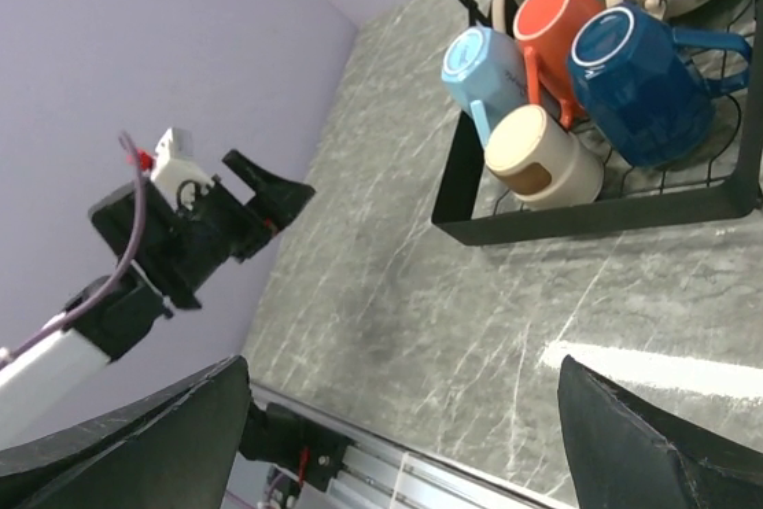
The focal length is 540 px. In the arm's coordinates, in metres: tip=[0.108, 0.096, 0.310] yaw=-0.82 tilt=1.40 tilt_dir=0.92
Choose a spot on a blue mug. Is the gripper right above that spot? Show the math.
Blue mug: pixel (645, 95)
Going straight down, the gripper lands at: (749, 483)
Gap right in the image: about 0.022 m (measured parallel to the ground, though from here the point appears left of the landing spot)
Gap up in the image: about 0.253 m
Image right, in the arm's axes = (cos(yaw), sin(yaw)) = (cos(-0.82), sin(-0.82)) = (0.682, -0.731)
Image up, in the arm's axes = (-sin(yaw), cos(yaw)) = (0.731, 0.682)
Move = gap right * image right + gap up * image up = 0.022 * (0.682, -0.731) + 0.253 * (0.731, 0.682) = (0.200, 0.156) m
Goal = tip + move = (0.108, 0.096) + (0.200, 0.156) = (0.308, 0.252) m
Length of the move = sqrt(0.200^2 + 0.156^2) = 0.254 m
Lined up (within 0.02 m)? 0.254 >= 0.02, so no
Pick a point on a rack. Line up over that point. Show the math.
Rack: pixel (693, 191)
Going straight down, the gripper lands at: (749, 483)
Gap right in the image: about 0.028 m (measured parallel to the ground, though from here the point appears left of the landing spot)
Gap up in the image: about 0.181 m
Image right, in the arm's axes = (cos(yaw), sin(yaw)) = (cos(-0.82), sin(-0.82)) = (0.682, -0.731)
Image up, in the arm's axes = (-sin(yaw), cos(yaw)) = (0.731, 0.682)
Move = gap right * image right + gap up * image up = 0.028 * (0.682, -0.731) + 0.181 * (0.731, 0.682) = (0.151, 0.103) m
Goal = tip + move = (0.108, 0.096) + (0.151, 0.103) = (0.259, 0.199) m
Length of the move = sqrt(0.151^2 + 0.103^2) = 0.183 m
Lined up before moving (within 0.02 m)? 0.183 >= 0.02, so no
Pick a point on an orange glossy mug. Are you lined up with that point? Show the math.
Orange glossy mug: pixel (550, 17)
Going straight down, the gripper lands at: (749, 483)
Gap right in the image: about -0.027 m
Gap up in the image: about 0.359 m
Image right, in the arm's axes = (cos(yaw), sin(yaw)) = (cos(-0.82), sin(-0.82)) = (0.682, -0.731)
Image up, in the arm's axes = (-sin(yaw), cos(yaw)) = (0.731, 0.682)
Move = gap right * image right + gap up * image up = -0.027 * (0.682, -0.731) + 0.359 * (0.731, 0.682) = (0.244, 0.265) m
Goal = tip + move = (0.108, 0.096) + (0.244, 0.265) = (0.352, 0.361) m
Length of the move = sqrt(0.244^2 + 0.265^2) = 0.360 m
Lined up (within 0.02 m)? 0.360 >= 0.02, so no
